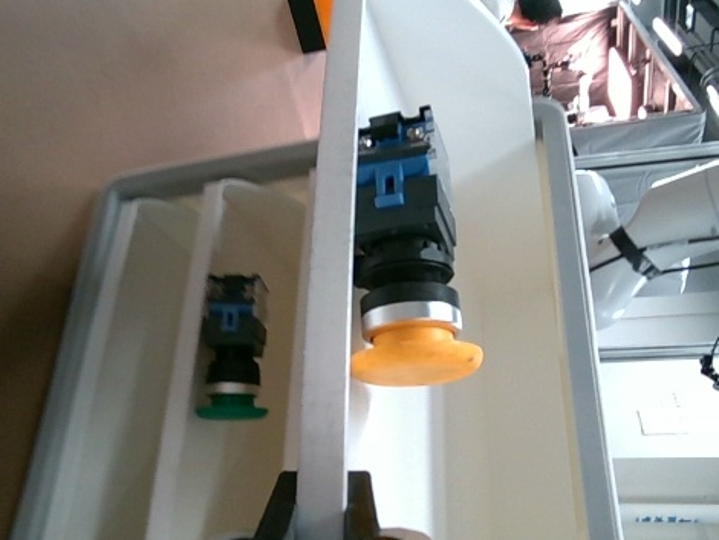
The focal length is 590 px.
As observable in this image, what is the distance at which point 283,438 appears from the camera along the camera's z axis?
1.008 feet

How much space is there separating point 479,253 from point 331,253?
0.158m

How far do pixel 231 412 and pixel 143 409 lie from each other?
0.067m

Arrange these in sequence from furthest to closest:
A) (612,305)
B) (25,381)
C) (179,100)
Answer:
(612,305) → (179,100) → (25,381)

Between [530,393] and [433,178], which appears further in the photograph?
[530,393]

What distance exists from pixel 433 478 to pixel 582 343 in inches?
3.39

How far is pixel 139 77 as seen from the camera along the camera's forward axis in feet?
1.430

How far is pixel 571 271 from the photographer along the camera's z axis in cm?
26.8

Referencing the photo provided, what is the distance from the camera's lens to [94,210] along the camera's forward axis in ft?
1.239

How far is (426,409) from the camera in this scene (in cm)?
26.1

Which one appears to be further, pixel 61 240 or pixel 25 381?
pixel 61 240

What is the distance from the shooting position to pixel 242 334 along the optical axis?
12.41 inches

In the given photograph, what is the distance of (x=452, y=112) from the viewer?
0.948ft

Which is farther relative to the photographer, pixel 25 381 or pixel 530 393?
pixel 25 381

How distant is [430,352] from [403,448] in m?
0.076

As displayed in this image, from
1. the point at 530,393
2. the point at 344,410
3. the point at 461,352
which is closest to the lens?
the point at 344,410

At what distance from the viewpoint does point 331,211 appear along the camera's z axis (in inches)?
6.66

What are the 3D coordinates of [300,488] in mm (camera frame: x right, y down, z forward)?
(-14, 51, 137)

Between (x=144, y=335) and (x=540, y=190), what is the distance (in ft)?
0.785

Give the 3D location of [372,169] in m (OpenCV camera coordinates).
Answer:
(0.004, -0.032, 0.187)

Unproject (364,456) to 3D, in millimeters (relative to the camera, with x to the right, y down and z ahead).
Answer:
(2, 65, 206)

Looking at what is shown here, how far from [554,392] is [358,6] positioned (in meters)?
0.182

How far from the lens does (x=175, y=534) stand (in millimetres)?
281
